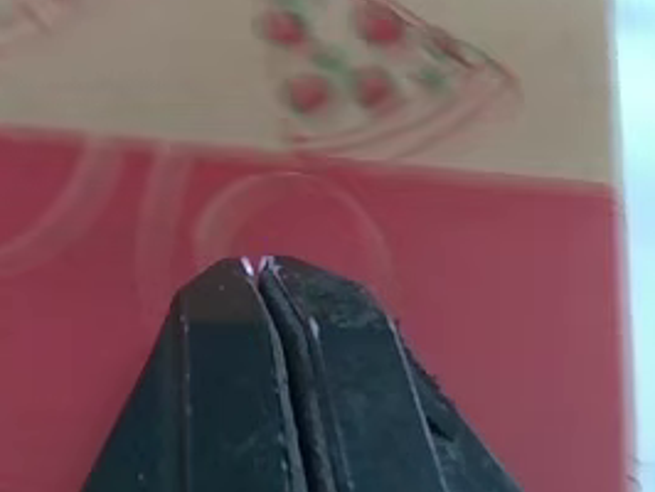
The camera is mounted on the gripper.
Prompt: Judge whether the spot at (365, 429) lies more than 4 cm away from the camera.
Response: Yes.

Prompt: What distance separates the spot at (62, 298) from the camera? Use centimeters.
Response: 10.7 cm.

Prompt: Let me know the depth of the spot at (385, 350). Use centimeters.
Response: 7.7 cm.

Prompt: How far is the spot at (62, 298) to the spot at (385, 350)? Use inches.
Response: 1.8 in.

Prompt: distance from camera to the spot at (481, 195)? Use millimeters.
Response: 117 mm.

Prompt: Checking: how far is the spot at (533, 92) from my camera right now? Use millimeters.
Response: 127 mm.

